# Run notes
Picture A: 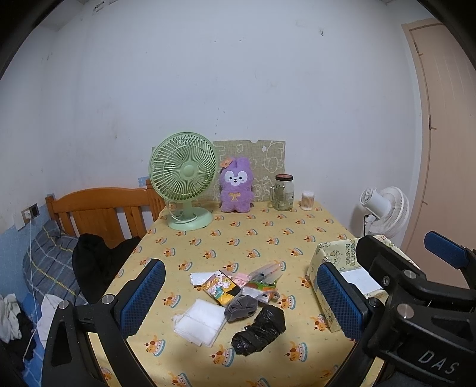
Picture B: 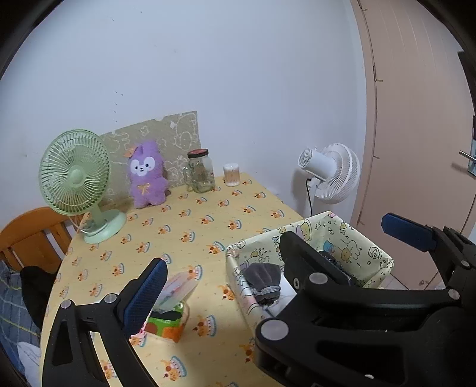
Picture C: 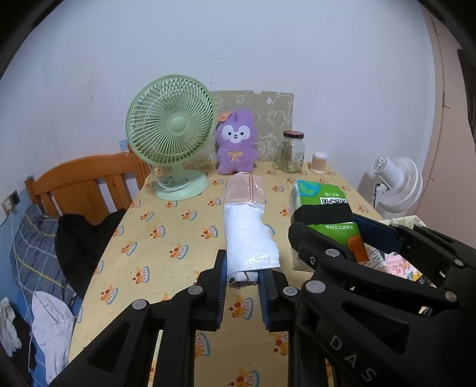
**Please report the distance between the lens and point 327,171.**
64.0 centimetres

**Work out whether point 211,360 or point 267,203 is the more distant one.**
Point 267,203

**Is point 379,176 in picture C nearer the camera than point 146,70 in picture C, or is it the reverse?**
Point 146,70 in picture C

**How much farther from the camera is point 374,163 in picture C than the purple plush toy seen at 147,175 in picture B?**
11.8 centimetres

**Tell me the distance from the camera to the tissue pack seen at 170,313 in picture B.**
22.9 centimetres

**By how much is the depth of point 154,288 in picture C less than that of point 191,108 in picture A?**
41.4 centimetres

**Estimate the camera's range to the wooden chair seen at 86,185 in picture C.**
61.9 centimetres

